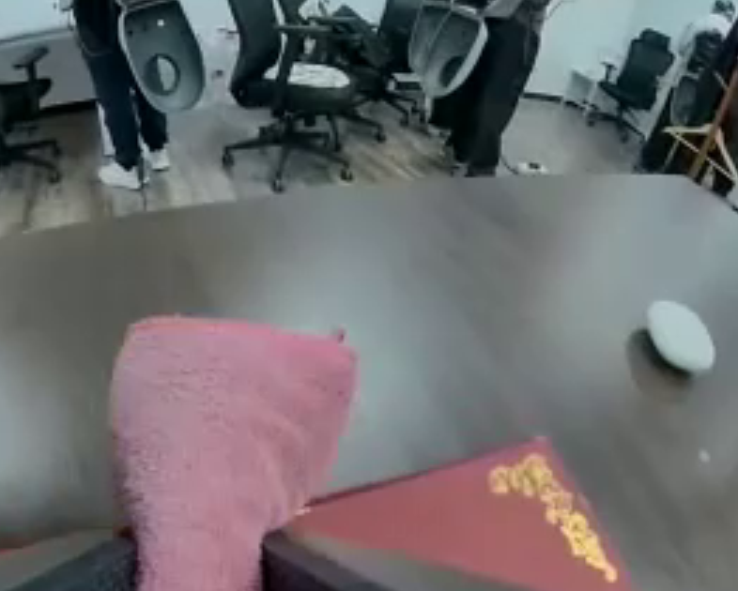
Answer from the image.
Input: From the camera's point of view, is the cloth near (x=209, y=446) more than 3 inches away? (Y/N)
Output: Y.
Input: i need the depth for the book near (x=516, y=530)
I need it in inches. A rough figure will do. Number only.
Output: 6
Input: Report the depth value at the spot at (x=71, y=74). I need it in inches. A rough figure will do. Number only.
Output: 81
